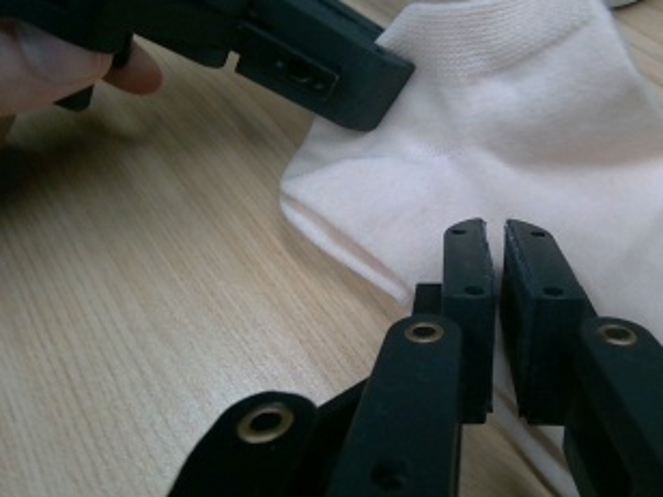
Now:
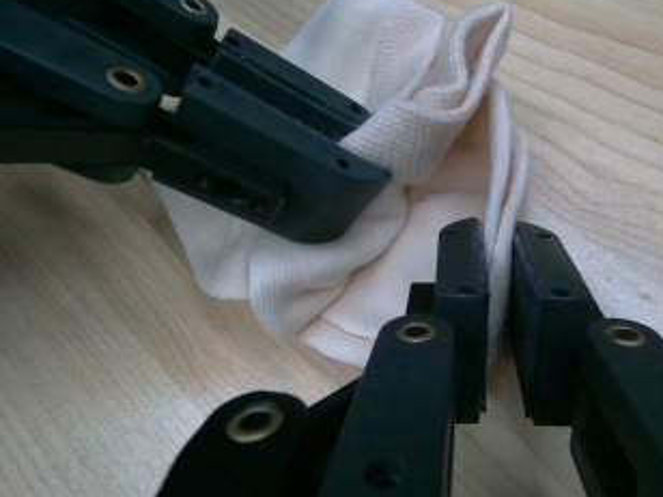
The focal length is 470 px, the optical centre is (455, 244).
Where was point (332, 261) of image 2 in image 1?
hidden
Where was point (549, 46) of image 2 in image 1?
out of view
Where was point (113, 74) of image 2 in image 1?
moved
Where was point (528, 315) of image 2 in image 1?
on the gripper
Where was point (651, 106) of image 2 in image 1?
out of view
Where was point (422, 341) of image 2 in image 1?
on the gripper
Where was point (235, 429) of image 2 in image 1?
on the gripper
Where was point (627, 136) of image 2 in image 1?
out of view
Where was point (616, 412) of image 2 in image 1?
on the gripper
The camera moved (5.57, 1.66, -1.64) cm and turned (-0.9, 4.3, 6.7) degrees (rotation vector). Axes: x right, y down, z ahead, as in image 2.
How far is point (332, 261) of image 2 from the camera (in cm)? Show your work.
In image 1: hidden, so can't triangulate
Depth by eye ≈ 9.7 cm
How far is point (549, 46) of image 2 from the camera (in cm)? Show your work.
In image 1: out of view, so can't triangulate
Depth by eye ≈ 15.4 cm
